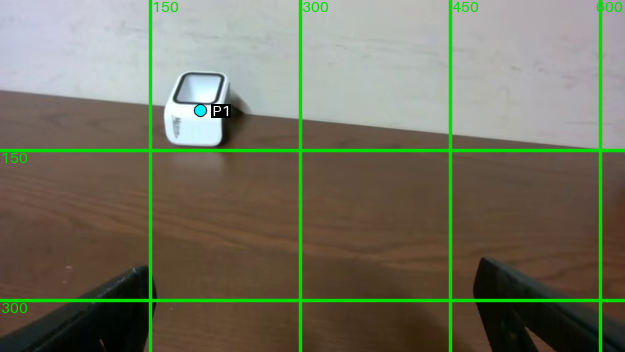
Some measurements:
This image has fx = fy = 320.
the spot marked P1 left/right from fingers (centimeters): left by 16.7
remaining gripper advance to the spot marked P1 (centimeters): 40.0
